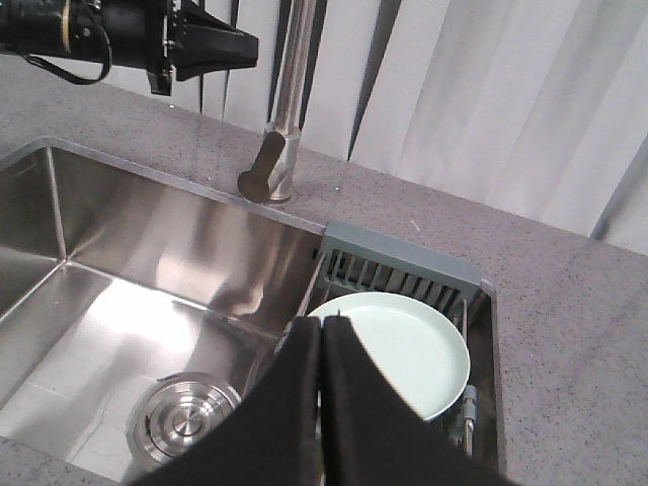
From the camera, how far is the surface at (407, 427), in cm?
about 7.4 centimetres
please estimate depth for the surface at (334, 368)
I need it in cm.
about 9.2 centimetres
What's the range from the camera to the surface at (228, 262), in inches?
about 26.9 inches
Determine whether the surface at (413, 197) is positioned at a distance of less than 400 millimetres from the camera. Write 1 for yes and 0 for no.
0
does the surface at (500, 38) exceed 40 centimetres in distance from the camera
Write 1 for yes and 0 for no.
1
